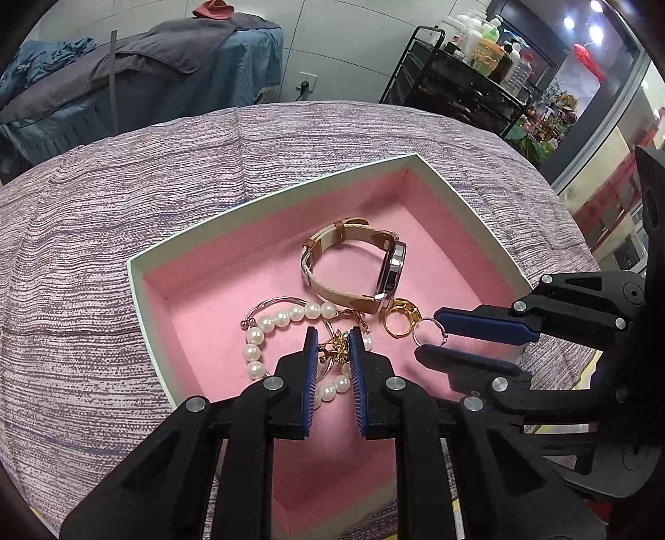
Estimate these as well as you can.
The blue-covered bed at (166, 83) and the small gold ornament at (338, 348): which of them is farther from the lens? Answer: I'd go with the blue-covered bed.
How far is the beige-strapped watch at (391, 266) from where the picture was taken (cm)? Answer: Around 13.2 cm.
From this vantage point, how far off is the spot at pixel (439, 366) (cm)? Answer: Looks like 11.2 cm.
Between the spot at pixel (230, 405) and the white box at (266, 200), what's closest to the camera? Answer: The spot at pixel (230, 405) is nearer the lens.
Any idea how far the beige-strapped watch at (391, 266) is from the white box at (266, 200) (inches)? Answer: Looks like 2.9 in.
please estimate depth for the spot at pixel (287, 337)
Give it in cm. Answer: The camera is 14.1 cm from the spot at pixel (287, 337).
